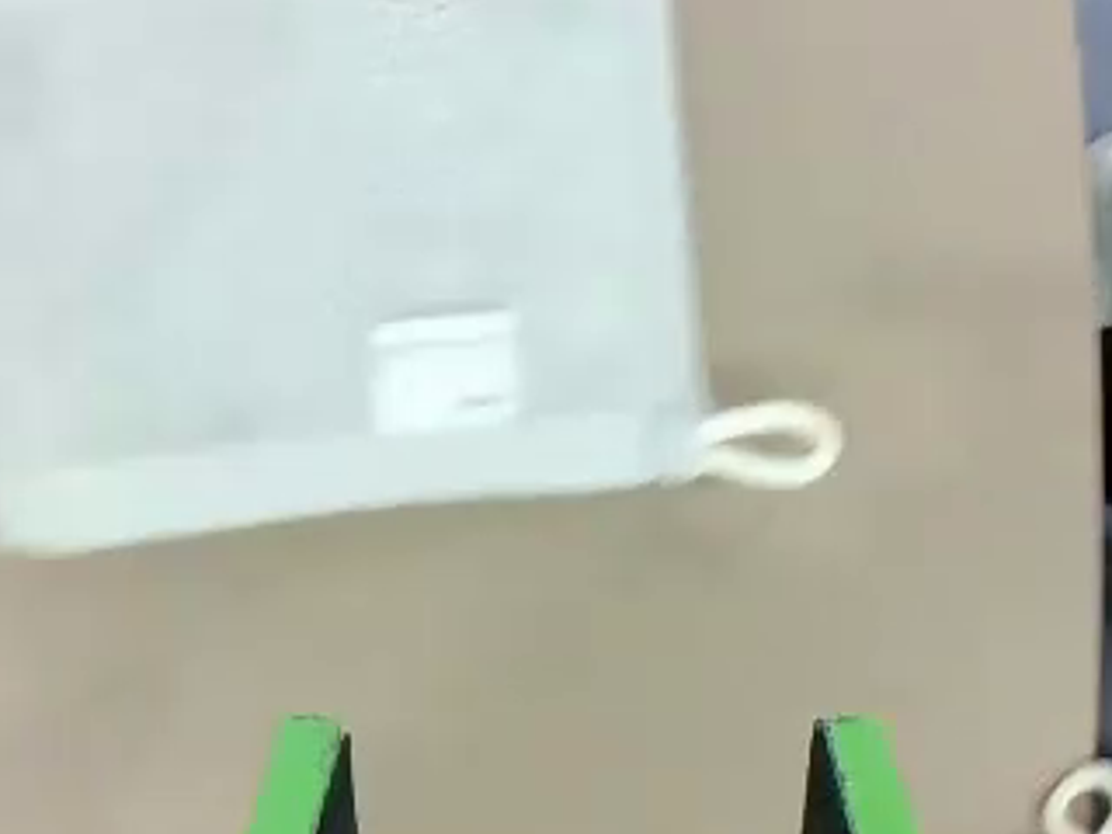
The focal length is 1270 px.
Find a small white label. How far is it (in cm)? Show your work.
Position in the image: (446, 373)
Edge pixels: (373, 373), (519, 373)
Span in pixels = 519 − 373 = 146 px
Physical span ≈ 3.4 cm
Distance = focal length × physical span / span in pixels = 1270 × 3.4 / 146 = 29.6 cm
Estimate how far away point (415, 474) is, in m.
0.297
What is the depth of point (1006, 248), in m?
0.313
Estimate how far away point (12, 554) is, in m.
0.287
